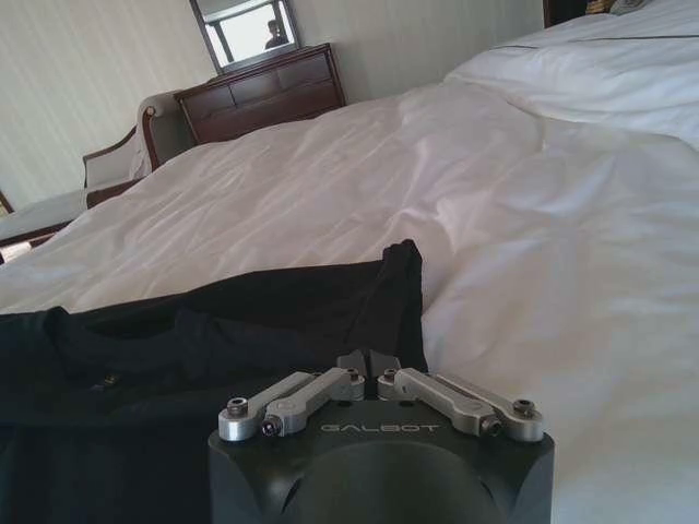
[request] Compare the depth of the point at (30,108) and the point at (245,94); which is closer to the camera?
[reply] The point at (245,94).
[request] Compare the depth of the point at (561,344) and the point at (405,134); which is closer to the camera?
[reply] The point at (561,344).
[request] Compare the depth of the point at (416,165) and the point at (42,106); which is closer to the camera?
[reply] The point at (416,165).
